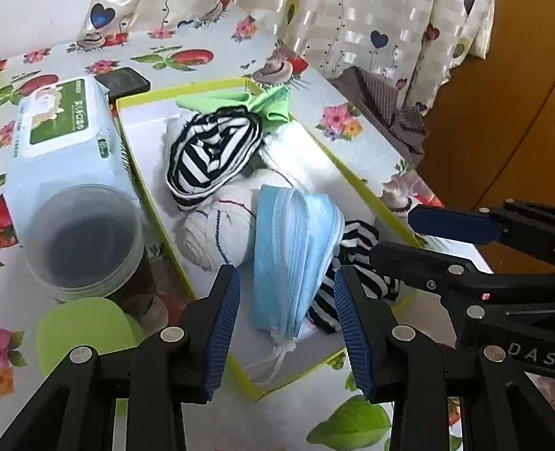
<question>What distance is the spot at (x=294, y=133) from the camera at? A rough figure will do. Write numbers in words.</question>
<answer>Two hundred eighteen millimetres.</answer>
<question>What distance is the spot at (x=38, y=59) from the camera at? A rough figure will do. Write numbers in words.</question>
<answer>Three hundred sixty-one millimetres.</answer>
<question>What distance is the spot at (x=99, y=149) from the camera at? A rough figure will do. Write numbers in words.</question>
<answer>One hundred seventy-nine millimetres.</answer>
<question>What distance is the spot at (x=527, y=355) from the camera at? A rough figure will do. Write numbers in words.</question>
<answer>Seventy-five millimetres.</answer>
